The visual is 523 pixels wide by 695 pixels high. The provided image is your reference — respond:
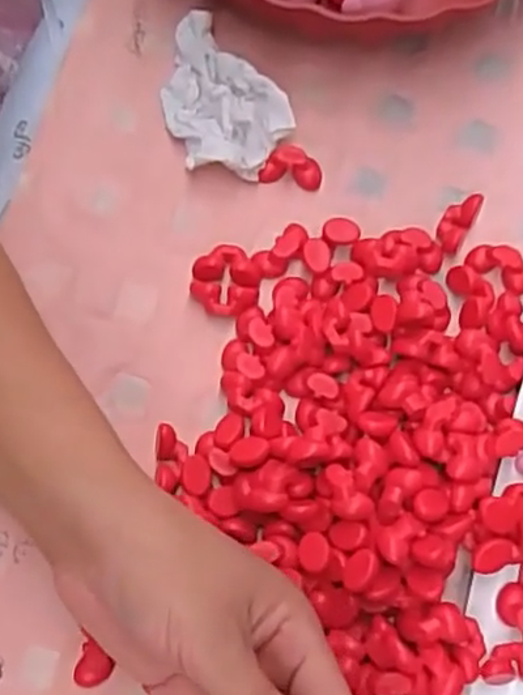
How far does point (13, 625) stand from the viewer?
32.8 cm

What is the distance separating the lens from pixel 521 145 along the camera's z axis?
1.338 ft

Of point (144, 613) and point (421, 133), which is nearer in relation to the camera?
point (144, 613)

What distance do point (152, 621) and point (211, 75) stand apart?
264mm

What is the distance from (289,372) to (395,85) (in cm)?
16.7

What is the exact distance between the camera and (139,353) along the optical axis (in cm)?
36.8

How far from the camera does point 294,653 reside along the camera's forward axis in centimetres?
26.7

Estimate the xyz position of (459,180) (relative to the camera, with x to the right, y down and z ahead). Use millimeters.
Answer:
(97, -81, 400)

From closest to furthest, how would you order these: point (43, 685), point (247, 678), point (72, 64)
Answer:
point (247, 678) → point (43, 685) → point (72, 64)

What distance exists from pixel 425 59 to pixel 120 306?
204mm

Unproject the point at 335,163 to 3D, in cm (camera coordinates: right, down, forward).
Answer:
(3.6, -9.0, 40.1)

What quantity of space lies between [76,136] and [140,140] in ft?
0.104

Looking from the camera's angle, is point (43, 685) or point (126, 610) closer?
point (126, 610)

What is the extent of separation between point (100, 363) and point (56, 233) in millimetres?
68

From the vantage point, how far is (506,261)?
0.381 metres

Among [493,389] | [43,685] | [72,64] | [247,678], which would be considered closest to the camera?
[247,678]

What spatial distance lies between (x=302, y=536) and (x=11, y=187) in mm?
218

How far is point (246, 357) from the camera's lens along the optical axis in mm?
357

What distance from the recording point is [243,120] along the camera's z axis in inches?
15.14

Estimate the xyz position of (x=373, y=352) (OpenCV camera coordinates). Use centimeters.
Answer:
(4.9, 0.2, 35.7)

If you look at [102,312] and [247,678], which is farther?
[102,312]

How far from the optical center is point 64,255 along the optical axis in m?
0.377

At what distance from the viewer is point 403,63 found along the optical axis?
42.1 centimetres
